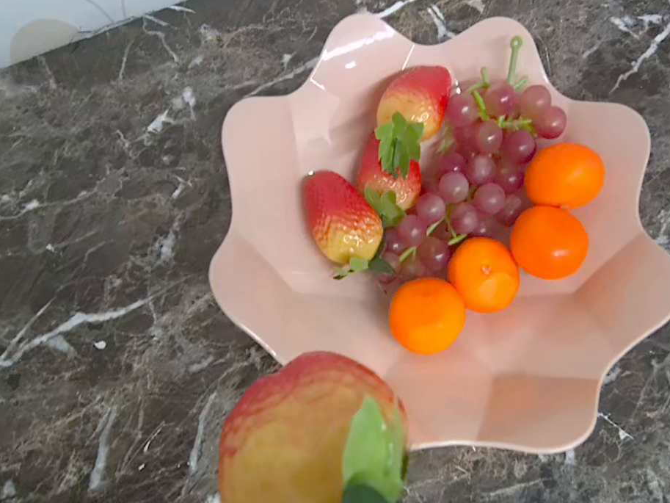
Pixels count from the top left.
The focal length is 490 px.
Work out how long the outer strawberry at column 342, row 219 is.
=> 60 millimetres
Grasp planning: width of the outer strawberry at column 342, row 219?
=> 36 millimetres
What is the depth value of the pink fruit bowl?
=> 262 millimetres
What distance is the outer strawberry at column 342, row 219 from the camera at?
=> 279 millimetres
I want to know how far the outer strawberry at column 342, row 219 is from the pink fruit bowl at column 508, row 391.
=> 126 millimetres
